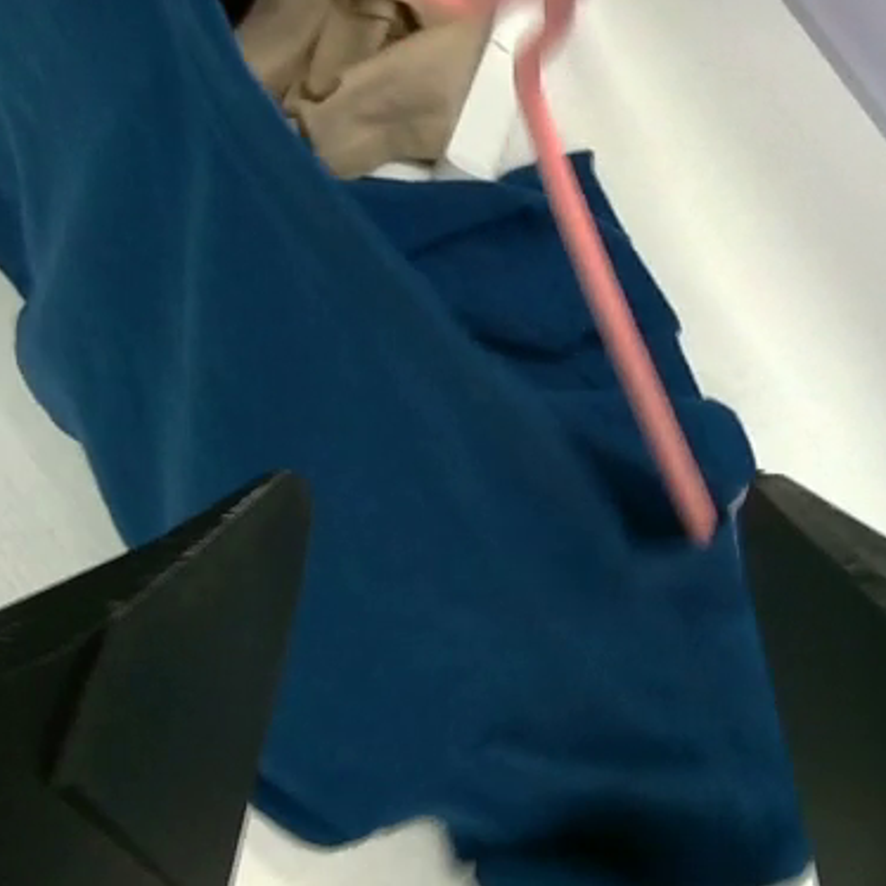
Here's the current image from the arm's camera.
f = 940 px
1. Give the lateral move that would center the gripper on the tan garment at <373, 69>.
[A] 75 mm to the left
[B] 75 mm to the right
[A] 75 mm to the left
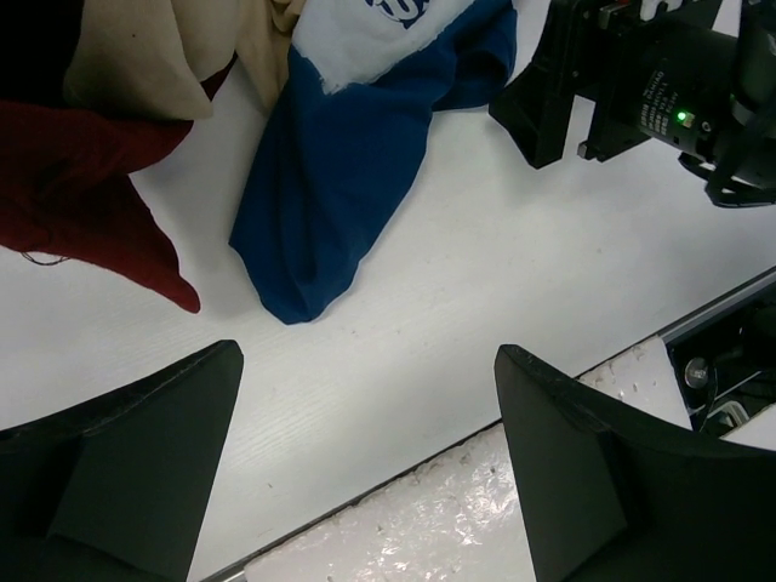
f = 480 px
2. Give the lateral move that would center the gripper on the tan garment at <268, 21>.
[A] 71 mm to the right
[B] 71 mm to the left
[B] 71 mm to the left
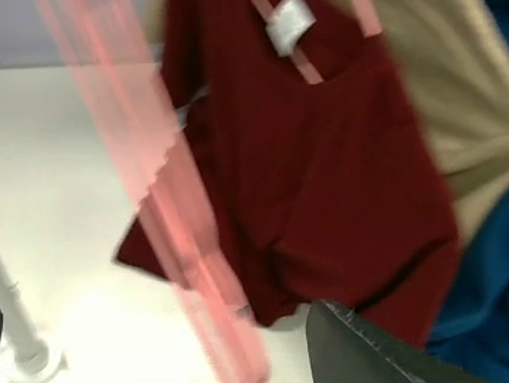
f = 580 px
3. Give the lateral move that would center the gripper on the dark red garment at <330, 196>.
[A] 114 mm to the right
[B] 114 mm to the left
[A] 114 mm to the right
